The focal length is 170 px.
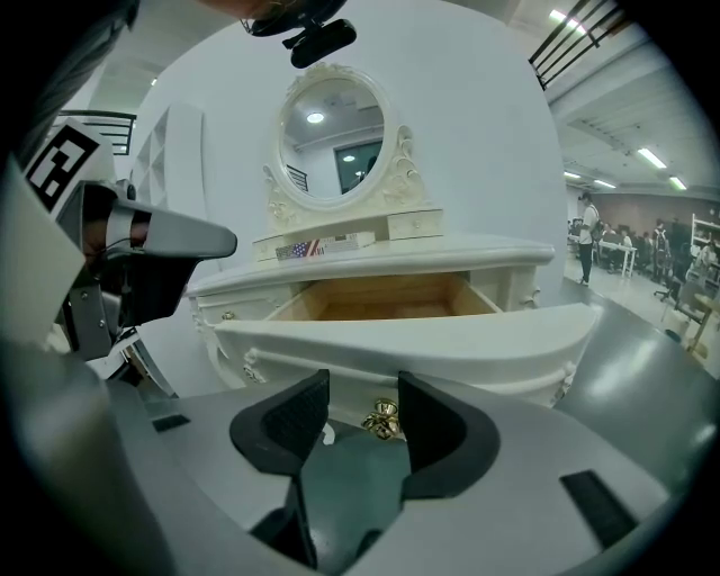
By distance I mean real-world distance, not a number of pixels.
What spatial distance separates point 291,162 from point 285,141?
0.389 feet

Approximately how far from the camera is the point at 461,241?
0.306m

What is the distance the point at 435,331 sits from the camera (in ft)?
0.365

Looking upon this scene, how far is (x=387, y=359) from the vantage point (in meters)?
0.104

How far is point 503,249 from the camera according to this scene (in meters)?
0.196

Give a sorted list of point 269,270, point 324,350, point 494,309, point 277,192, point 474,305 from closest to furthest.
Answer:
point 324,350 → point 494,309 → point 474,305 → point 269,270 → point 277,192

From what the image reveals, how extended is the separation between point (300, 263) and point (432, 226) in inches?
15.54

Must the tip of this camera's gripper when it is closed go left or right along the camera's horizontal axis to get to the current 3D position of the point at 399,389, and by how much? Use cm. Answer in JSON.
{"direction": "right", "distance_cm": 3.1}

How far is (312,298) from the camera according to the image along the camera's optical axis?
35.9 centimetres

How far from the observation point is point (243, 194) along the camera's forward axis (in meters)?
0.690

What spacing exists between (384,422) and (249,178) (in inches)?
40.19

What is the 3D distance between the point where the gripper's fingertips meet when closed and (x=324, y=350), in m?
0.023

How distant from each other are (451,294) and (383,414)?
0.300 meters

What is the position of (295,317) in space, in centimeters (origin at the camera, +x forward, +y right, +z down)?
(29.6, -12.2, 5.3)

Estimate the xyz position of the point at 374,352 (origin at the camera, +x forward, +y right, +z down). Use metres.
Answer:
(0.106, 0.008, 0.042)

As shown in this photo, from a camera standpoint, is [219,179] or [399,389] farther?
[219,179]

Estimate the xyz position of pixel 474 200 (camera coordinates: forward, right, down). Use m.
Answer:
(0.523, 0.417, -0.328)

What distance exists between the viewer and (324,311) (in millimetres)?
408

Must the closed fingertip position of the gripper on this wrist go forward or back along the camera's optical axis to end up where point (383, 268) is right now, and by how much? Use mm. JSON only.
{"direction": "forward", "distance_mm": 130}

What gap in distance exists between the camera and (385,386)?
0.106m

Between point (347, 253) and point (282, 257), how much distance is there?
0.733 feet

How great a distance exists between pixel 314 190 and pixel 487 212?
70.2cm

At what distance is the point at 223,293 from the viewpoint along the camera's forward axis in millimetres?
348

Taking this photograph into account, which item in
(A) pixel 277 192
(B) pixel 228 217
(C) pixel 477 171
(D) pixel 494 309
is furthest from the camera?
(B) pixel 228 217

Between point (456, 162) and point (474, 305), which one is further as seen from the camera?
point (456, 162)

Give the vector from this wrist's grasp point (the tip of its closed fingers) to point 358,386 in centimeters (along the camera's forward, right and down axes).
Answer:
(0.5, 0.4, 1.7)

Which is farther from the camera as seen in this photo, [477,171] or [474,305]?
[477,171]
